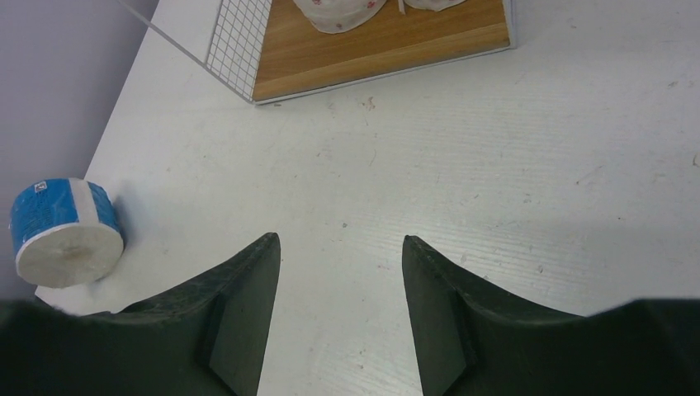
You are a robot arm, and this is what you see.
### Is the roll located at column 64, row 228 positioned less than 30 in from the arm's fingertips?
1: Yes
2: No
1

